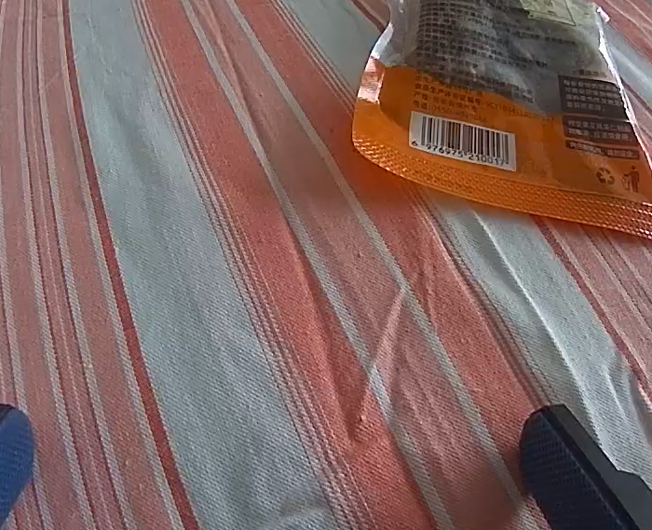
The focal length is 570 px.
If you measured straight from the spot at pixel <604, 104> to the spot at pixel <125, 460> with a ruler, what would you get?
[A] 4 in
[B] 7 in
B
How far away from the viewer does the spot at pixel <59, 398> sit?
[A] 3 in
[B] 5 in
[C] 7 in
B
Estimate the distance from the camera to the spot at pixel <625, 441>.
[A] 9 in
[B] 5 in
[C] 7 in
B
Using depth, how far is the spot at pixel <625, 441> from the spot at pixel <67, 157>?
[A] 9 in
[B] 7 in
B
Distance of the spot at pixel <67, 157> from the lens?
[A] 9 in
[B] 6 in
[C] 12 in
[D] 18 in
B
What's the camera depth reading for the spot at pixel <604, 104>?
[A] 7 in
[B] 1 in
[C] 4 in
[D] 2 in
A
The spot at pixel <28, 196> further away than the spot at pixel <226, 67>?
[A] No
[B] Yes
A
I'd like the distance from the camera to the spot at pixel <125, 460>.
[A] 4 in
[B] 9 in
A
